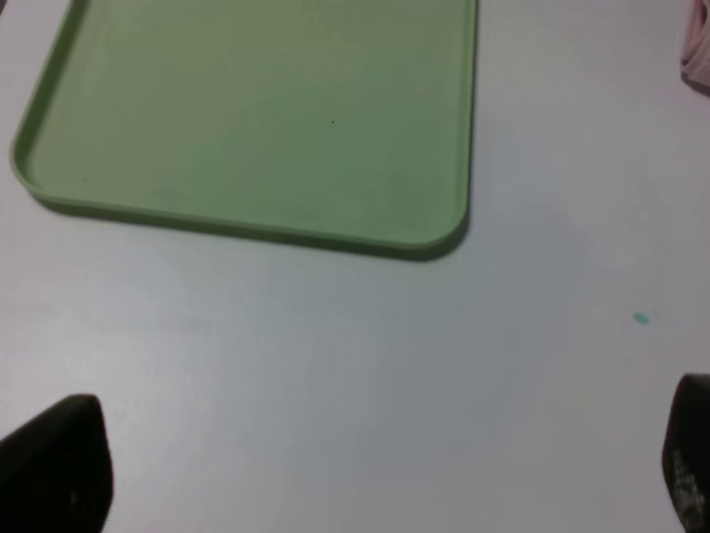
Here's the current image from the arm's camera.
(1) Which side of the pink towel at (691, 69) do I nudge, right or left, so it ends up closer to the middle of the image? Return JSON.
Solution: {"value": "right"}
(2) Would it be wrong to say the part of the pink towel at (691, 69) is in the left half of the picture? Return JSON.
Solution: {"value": "yes"}
